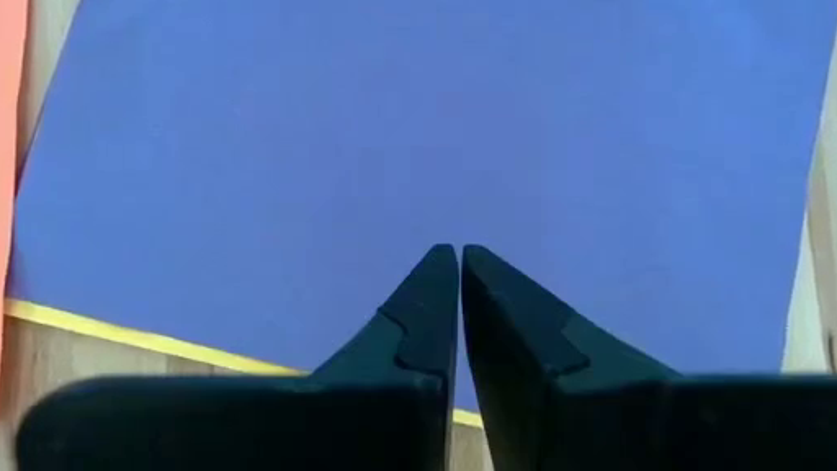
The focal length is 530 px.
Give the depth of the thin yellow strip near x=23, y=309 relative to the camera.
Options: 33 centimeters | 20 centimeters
20 centimeters
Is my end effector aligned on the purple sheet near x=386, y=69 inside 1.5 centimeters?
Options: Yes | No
No
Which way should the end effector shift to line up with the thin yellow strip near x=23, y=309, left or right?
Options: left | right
left
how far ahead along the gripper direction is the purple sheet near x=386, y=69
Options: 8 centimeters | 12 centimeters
12 centimeters
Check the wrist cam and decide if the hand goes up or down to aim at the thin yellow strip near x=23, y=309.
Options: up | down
down
